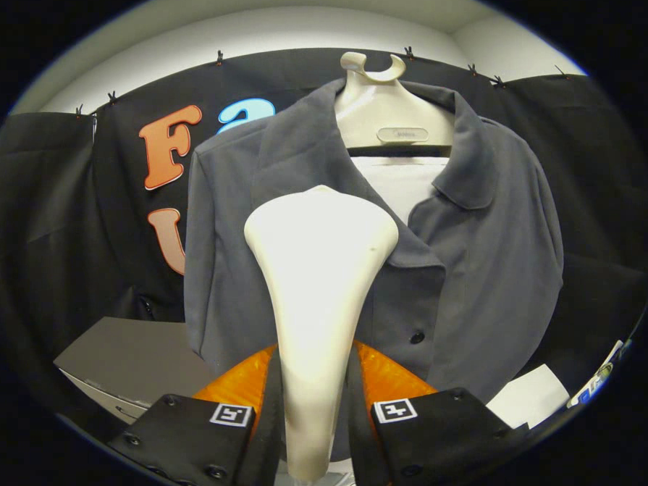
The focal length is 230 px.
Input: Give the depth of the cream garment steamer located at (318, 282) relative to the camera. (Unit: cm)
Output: Roughly 12.0 cm.
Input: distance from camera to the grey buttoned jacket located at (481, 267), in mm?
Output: The grey buttoned jacket located at (481, 267) sits about 196 mm away.
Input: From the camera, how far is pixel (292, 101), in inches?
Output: Depth: 26.8 in.
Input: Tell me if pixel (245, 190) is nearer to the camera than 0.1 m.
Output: No.
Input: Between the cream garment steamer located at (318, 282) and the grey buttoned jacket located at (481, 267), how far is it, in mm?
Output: Straight line: 181 mm.
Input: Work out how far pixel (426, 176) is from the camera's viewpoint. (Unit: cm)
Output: Its depth is about 18.8 cm.
